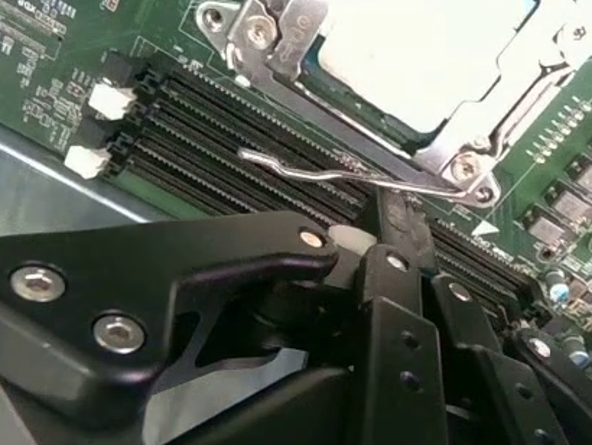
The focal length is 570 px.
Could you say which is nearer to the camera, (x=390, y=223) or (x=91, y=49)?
(x=390, y=223)

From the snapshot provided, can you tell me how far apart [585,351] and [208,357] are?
0.155 metres

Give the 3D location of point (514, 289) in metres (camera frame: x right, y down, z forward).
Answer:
(0.075, 0.023, 0.188)

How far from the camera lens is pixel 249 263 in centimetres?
9.7

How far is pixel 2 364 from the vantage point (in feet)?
0.230

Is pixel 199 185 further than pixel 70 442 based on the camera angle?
Yes

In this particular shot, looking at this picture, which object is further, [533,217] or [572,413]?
[533,217]

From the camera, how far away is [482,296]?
192 mm

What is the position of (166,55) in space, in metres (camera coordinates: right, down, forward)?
(-0.036, -0.047, 0.168)

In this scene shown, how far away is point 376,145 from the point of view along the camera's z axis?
0.563 feet

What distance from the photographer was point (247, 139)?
17.6cm

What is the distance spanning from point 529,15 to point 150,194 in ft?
0.406

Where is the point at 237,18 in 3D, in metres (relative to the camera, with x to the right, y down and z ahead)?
(-0.015, -0.054, 0.156)

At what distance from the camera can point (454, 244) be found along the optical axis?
7.18 inches

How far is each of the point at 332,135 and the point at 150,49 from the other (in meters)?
0.057

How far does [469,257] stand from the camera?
0.185 m

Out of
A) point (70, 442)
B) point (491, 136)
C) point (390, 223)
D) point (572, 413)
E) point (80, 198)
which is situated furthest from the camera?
point (80, 198)

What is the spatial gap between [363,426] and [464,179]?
11.4cm

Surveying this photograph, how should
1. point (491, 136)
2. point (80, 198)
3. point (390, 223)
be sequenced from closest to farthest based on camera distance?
point (390, 223) < point (491, 136) < point (80, 198)

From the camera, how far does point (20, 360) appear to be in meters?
0.069

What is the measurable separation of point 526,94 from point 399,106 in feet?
0.117

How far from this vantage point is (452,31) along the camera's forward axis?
0.148 m

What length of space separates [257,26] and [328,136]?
0.122 ft
